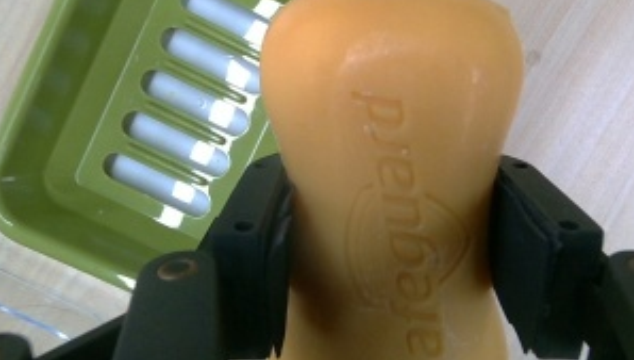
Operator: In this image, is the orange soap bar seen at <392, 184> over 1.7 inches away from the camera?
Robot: Yep.
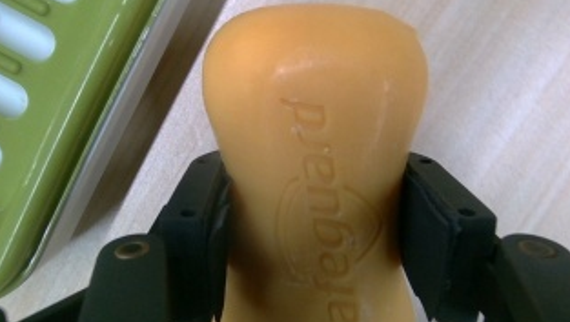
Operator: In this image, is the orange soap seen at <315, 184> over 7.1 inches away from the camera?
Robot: Nope.
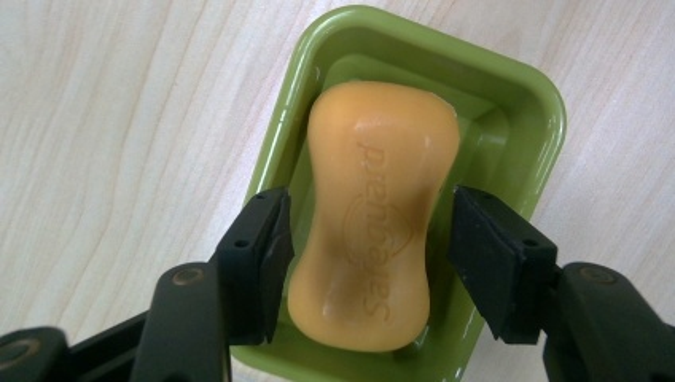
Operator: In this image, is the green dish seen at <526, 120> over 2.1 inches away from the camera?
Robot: Yep.
